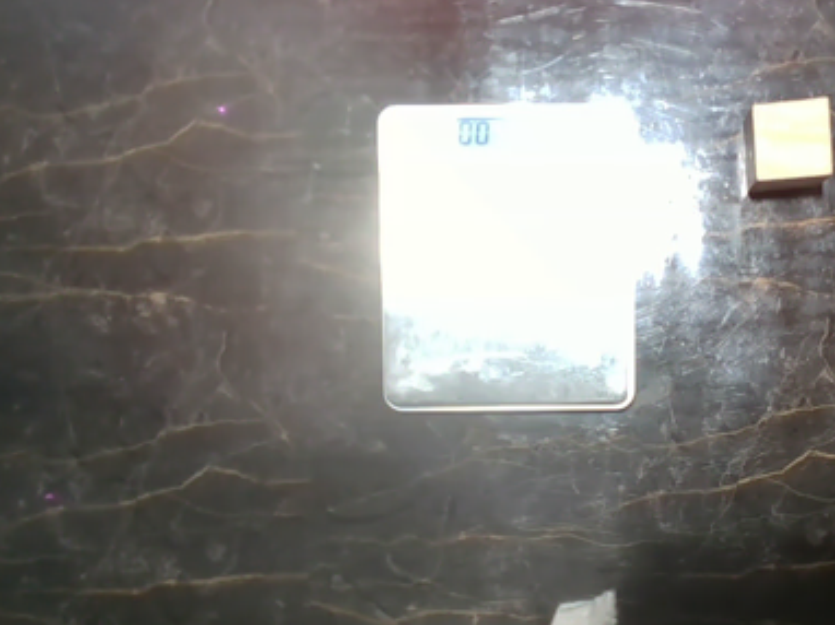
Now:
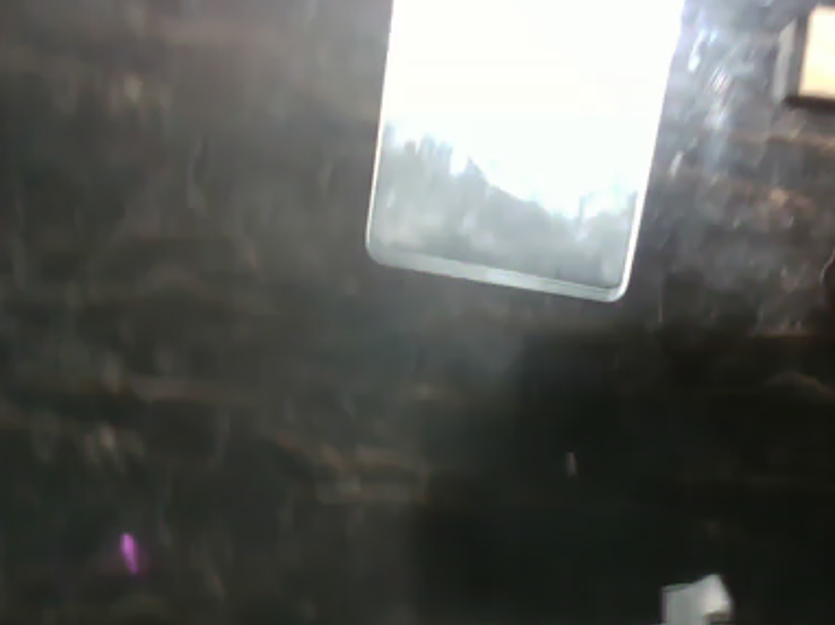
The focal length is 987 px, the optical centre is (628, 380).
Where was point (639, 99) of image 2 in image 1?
[612, 220]
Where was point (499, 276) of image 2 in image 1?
[513, 408]
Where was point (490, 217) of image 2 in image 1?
[493, 352]
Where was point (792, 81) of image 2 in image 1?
[750, 175]
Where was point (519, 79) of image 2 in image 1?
[500, 225]
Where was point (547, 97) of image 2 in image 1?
[528, 235]
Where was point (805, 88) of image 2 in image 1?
[761, 178]
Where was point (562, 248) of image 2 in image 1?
[565, 367]
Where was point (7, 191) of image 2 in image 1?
[57, 415]
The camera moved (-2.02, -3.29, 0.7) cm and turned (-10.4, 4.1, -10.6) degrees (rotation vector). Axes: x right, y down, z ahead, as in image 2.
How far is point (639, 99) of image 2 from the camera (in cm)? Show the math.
Same point in image 1: (612, 220)
Lens distortion: small
Corrected for the turn = (612, 220) rotated by (10.4, -4.1, 10.6) degrees = (587, 22)
Shift in y = 22 - 99 = -77 px
Pixels from centre = 22 - 380 = -358 px
Depth = (focal length * move down - pixels from centre * move ahead) / shift = (987 * (-3.29) - (-358) * 0.7) / (-77) = (-3247.23 - (-250.6)) / (-77) = -2996.63 / (-77) = 38.9 cm
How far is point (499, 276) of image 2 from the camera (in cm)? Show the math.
Same point in image 1: (513, 408)
Lens distortion: small
Corrected for the turn = (513, 408) rotated by (10.4, -4.1, 10.6) degrees = (452, 199)
Shift in y = 199 - 276 = -77 px
Pixels from centre = 199 - 380 = -181 px
Depth = (focal length * move down - pixels from centre * move ahead) / shift = (987 * (-3.29) - (-181) * 0.7) / (-77) = (-3247.23 - (-126.7)) / (-77) = -3120.53 / (-77) = 40.5 cm
